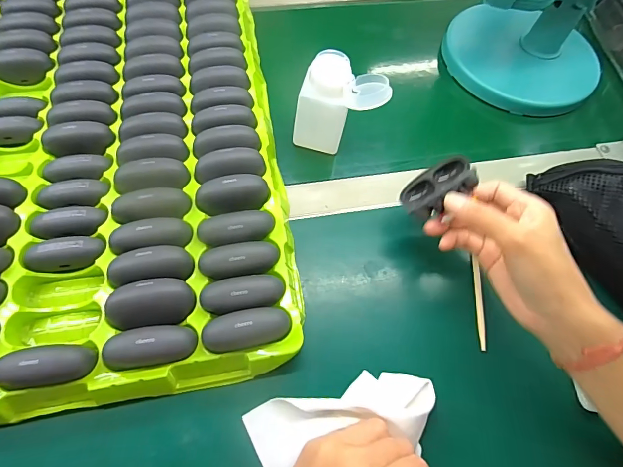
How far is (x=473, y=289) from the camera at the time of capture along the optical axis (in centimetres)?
37.8

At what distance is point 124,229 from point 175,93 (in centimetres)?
18.0

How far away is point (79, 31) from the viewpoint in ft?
1.393

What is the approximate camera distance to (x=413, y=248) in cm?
38.8

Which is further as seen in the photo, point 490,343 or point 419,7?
point 419,7

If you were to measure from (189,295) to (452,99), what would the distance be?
0.442 meters

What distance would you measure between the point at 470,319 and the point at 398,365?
0.082 m

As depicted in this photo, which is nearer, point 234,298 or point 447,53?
point 234,298

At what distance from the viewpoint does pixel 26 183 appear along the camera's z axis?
0.357 m

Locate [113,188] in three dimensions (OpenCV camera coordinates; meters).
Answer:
(-0.192, -0.045, 0.363)

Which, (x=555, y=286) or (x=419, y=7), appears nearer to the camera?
(x=555, y=286)

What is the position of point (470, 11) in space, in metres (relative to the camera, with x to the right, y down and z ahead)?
(0.220, -0.310, 0.517)

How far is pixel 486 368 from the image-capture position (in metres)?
0.350

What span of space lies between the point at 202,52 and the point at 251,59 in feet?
0.189

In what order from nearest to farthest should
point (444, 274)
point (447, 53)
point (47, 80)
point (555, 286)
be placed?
point (555, 286), point (444, 274), point (47, 80), point (447, 53)

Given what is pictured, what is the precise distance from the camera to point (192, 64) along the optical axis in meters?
0.435

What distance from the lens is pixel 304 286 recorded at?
0.367 meters

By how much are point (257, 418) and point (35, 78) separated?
442 millimetres

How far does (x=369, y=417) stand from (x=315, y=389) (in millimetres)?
47

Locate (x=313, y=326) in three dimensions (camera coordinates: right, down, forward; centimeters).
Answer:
(0.1, 8.1, 35.4)

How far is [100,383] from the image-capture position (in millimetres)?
296

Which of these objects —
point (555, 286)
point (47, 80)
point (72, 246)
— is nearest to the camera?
point (555, 286)

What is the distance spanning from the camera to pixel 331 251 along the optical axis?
38.5cm
